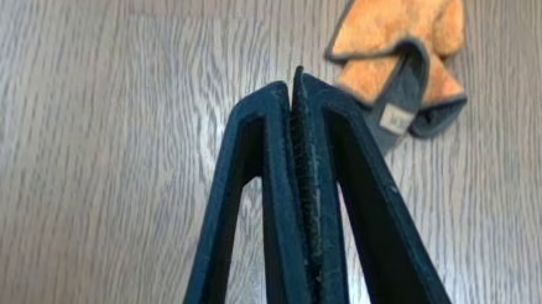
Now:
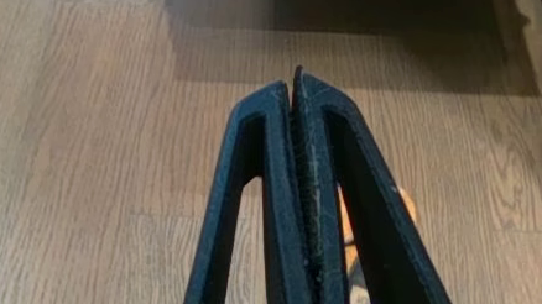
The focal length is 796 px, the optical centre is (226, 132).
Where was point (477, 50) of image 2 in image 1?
out of view
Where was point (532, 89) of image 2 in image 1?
out of view
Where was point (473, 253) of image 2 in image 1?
[527, 61]
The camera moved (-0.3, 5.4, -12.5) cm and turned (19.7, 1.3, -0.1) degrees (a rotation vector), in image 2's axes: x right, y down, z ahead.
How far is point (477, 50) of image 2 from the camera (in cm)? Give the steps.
In image 1: out of view, so can't triangulate
Depth ≈ 99.1 cm
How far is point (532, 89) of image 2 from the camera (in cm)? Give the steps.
In image 1: out of view, so can't triangulate
Depth ≈ 95.7 cm
